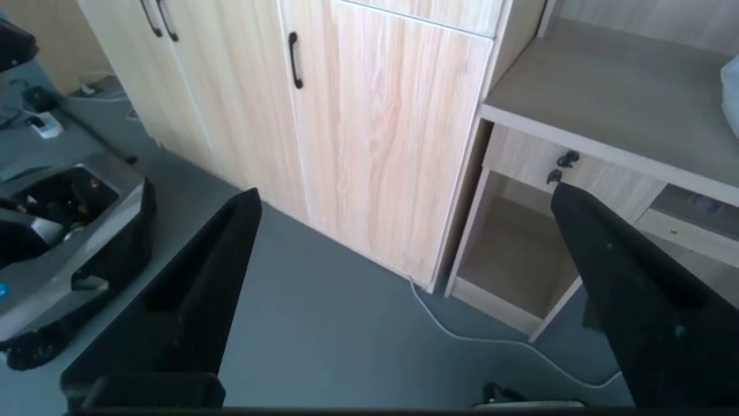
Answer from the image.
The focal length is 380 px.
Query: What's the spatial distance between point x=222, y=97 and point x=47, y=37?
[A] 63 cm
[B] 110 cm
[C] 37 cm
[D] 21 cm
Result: [B] 110 cm
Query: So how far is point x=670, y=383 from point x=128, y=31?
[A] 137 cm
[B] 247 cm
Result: [A] 137 cm
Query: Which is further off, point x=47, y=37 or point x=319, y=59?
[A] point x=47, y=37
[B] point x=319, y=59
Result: [A] point x=47, y=37
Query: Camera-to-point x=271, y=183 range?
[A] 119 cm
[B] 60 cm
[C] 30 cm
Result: [A] 119 cm
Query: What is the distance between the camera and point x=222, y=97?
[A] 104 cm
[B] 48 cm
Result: [A] 104 cm
